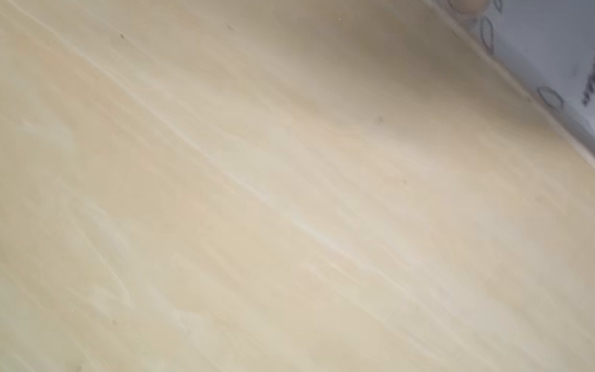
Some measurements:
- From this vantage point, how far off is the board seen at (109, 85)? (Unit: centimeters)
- about 18.6 cm
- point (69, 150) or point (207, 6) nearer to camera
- point (207, 6)
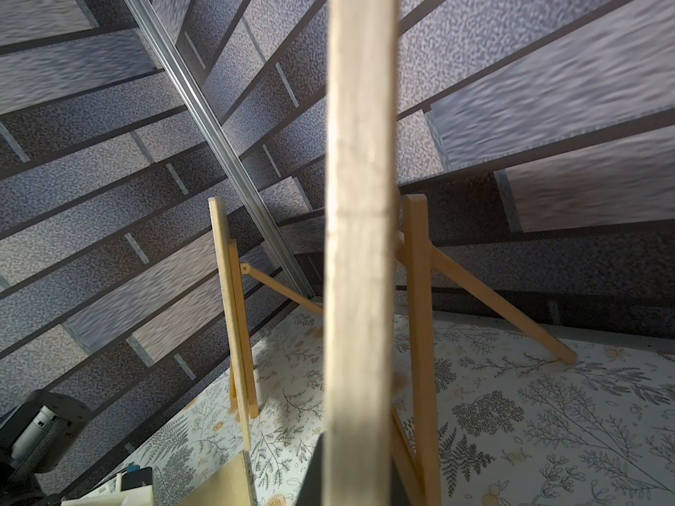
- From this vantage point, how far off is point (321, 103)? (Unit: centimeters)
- about 53.6 cm
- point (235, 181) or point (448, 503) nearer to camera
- point (448, 503)
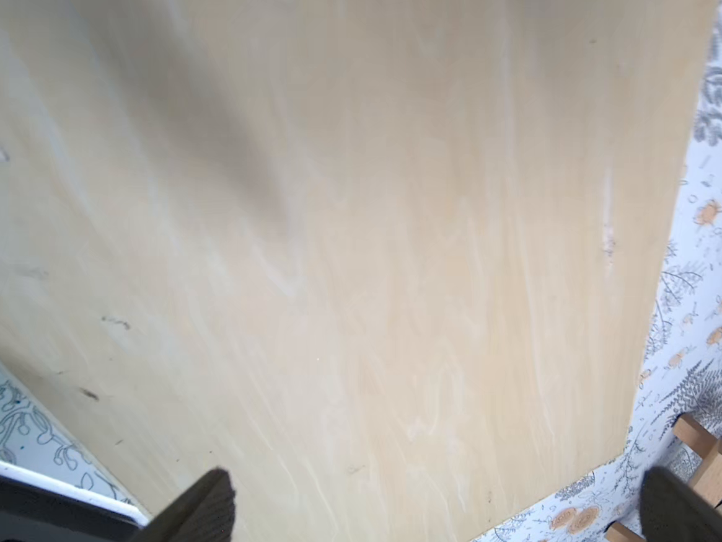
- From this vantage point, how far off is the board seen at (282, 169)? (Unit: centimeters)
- about 14.9 cm
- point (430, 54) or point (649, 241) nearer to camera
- point (430, 54)
